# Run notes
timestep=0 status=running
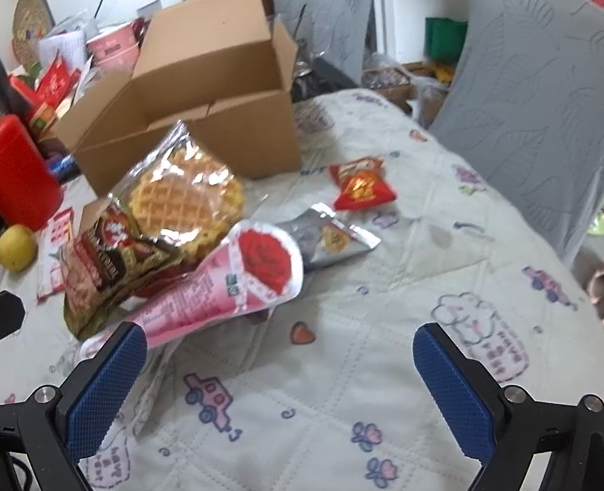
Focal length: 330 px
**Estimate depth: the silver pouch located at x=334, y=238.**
The silver pouch located at x=334, y=238 lies at roughly 22.8 cm from the camera.

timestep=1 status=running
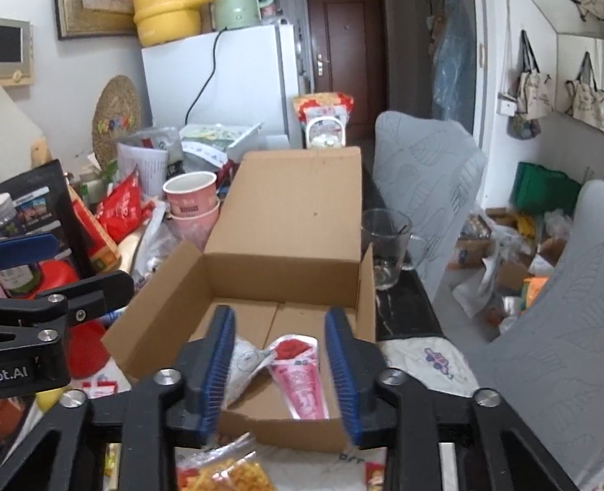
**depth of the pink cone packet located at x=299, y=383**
The pink cone packet located at x=299, y=383 lies at roughly 35.5 cm from the camera.

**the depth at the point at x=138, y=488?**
The camera sees the point at x=138, y=488 at a depth of 4.3 cm.

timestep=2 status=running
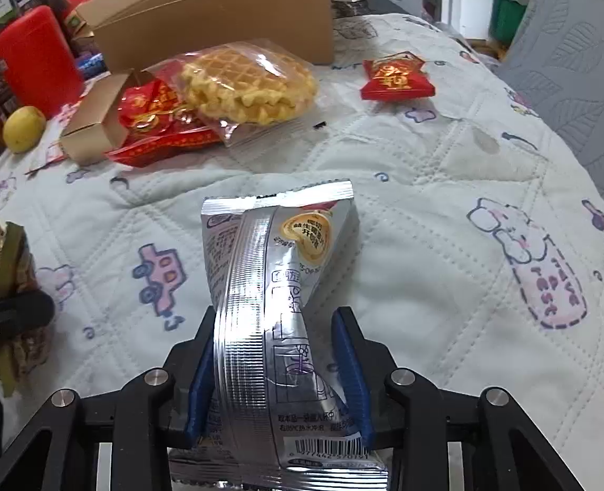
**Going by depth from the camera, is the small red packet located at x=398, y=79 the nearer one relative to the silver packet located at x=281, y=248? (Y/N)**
N

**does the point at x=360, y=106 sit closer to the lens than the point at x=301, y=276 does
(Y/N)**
N

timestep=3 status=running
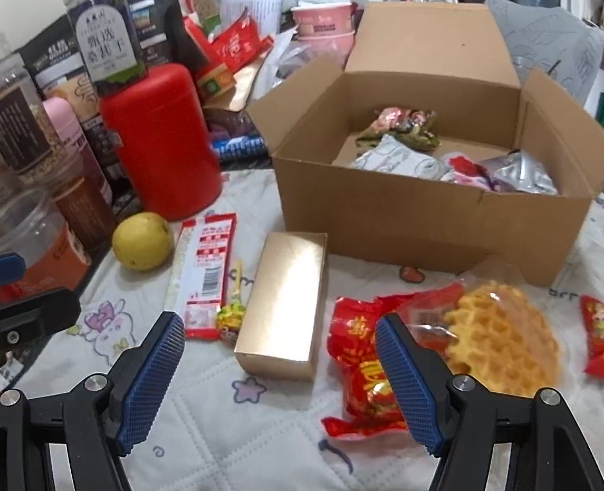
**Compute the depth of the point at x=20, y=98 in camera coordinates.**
The camera's distance to the point at x=20, y=98 comes out to 17.6 cm.

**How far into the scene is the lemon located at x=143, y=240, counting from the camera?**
Judging by eye, the lemon located at x=143, y=240 is 25.5 cm from the camera.

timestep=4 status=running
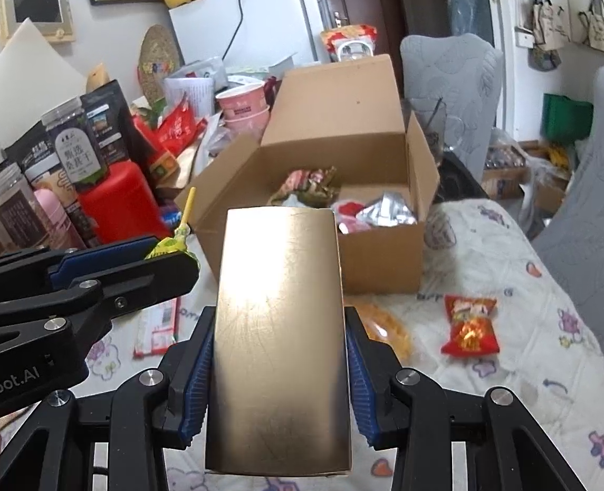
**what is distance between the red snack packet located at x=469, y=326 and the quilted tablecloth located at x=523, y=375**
The estimated distance from the quilted tablecloth located at x=523, y=375 to the red snack packet located at x=469, y=326 is 7.0 cm.

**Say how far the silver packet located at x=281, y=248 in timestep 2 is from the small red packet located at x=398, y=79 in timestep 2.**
The actual distance between the silver packet located at x=281, y=248 in timestep 2 and the small red packet located at x=398, y=79 in timestep 2 is close to 16.6 cm.

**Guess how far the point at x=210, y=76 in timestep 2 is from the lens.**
The camera is separated from the point at x=210, y=76 in timestep 2 by 17.1 cm.

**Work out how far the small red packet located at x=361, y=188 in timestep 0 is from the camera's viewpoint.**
The camera is separated from the small red packet located at x=361, y=188 in timestep 0 by 26.1 cm.

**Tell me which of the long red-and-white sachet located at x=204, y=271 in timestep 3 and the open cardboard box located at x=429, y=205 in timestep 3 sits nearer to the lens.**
Of the long red-and-white sachet located at x=204, y=271 in timestep 3 and the open cardboard box located at x=429, y=205 in timestep 3, nearest the camera position is the open cardboard box.

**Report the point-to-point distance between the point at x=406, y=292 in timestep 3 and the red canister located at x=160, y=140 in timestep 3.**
The point at x=406, y=292 in timestep 3 and the red canister located at x=160, y=140 in timestep 3 are 24.9 cm apart.

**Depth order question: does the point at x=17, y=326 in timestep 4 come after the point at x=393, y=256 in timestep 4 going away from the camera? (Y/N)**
N

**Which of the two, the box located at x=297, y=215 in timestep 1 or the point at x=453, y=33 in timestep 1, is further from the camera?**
Of the box located at x=297, y=215 in timestep 1 and the point at x=453, y=33 in timestep 1, the more remote from the camera is the point at x=453, y=33 in timestep 1.

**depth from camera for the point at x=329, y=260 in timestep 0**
The z-distance from the camera to the point at x=329, y=260 in timestep 0 is 23.2 cm.

